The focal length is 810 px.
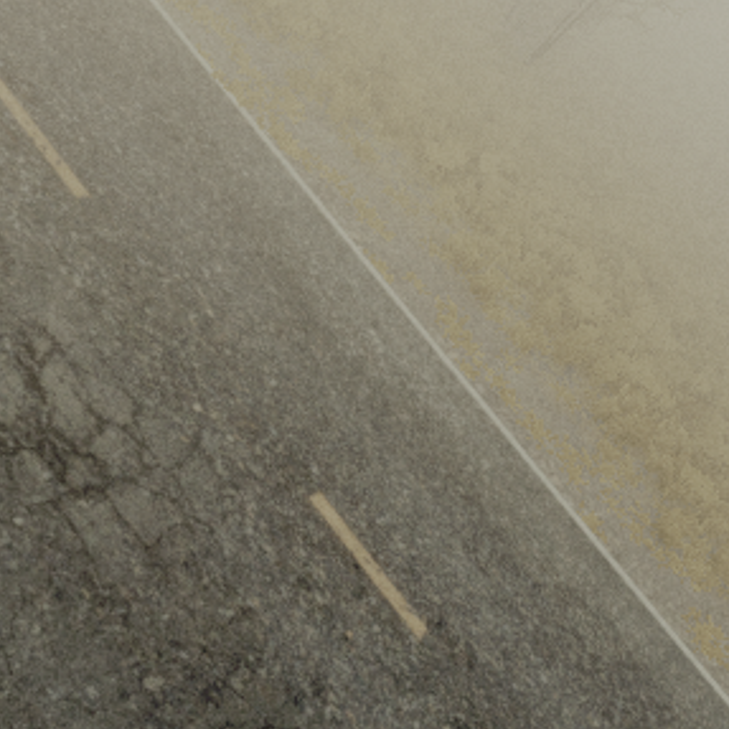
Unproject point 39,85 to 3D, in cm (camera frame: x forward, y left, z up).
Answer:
(1004, 365, 318)

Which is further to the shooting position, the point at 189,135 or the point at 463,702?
the point at 189,135

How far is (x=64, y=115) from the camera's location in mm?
9945

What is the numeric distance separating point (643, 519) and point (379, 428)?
4785 mm

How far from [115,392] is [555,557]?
18.0ft

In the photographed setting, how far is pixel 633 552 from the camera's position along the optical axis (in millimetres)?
11190

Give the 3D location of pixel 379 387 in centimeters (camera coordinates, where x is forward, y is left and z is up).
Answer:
(1002, -24, -30)

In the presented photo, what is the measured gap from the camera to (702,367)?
54.5 ft

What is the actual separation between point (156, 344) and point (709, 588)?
8673 mm

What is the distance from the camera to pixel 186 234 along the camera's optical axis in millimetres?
9797

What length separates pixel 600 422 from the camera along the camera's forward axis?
12.9m

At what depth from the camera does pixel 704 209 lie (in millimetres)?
23540

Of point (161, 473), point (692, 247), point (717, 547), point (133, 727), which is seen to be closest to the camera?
point (133, 727)

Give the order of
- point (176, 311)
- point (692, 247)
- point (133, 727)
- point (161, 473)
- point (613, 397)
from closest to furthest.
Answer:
point (133, 727) < point (161, 473) < point (176, 311) < point (613, 397) < point (692, 247)

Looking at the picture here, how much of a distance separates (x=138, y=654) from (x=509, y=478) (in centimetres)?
536

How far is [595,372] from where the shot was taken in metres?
13.7

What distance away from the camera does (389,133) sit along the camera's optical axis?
15.0 metres

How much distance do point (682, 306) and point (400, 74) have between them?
7945 mm

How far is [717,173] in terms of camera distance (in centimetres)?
2716

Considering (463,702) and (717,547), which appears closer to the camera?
(463,702)

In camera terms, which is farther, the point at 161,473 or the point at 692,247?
the point at 692,247

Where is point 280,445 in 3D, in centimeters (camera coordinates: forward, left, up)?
(850, 81, -85)

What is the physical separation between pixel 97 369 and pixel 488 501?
185 inches
